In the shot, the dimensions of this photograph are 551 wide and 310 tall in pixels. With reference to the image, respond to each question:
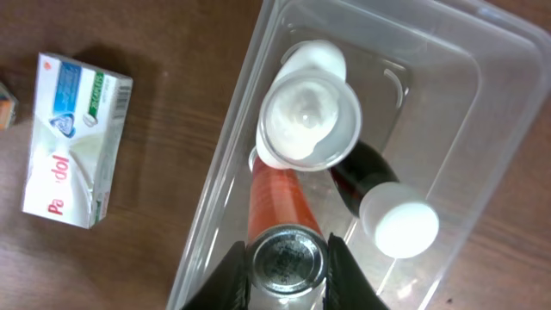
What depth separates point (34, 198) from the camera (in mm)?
210

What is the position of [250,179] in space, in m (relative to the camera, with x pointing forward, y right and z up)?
(0.236, -0.019, -0.021)

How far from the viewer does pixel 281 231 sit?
0.09m

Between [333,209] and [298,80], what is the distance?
0.18 metres

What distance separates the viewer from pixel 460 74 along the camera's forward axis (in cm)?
22.0

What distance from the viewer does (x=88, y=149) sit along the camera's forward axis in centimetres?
20.2

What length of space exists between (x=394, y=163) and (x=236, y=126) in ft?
0.45

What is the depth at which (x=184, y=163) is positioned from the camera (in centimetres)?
23.4

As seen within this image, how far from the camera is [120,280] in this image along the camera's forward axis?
25.9 cm

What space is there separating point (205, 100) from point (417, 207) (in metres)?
0.17

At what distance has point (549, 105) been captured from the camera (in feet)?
0.74

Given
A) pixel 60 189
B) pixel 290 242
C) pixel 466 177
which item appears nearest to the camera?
pixel 290 242

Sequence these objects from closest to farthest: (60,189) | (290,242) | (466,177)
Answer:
(290,242)
(60,189)
(466,177)

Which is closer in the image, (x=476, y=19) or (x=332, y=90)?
(x=332, y=90)

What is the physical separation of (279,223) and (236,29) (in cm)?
17.1

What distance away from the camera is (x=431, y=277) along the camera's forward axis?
0.861ft

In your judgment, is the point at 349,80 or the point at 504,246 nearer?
the point at 349,80

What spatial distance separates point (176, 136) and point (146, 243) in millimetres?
103

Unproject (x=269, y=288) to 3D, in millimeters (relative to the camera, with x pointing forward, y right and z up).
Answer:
(88, -1, -43)

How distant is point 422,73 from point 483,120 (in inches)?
2.63

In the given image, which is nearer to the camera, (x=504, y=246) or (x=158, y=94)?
(x=158, y=94)

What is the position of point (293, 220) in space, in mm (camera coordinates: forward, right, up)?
(89, 6, -21)

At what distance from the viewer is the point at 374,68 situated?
217mm
